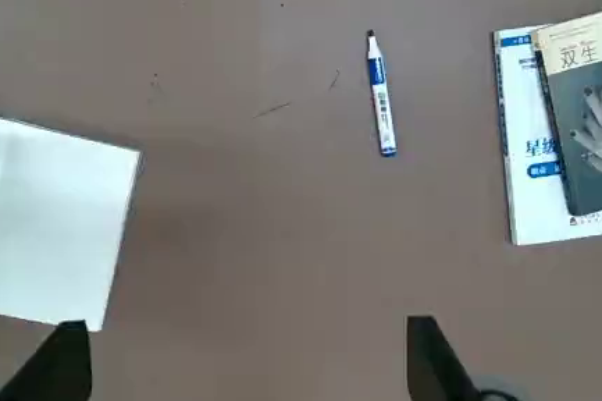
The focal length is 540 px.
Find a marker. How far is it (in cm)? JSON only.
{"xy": [374, 56], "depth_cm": 57.6}
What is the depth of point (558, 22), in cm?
58.6
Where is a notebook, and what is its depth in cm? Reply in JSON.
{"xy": [10, 230], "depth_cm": 57.8}
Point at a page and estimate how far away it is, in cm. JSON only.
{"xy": [66, 185], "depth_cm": 57.8}
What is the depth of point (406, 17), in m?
0.58
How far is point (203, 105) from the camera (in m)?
0.59
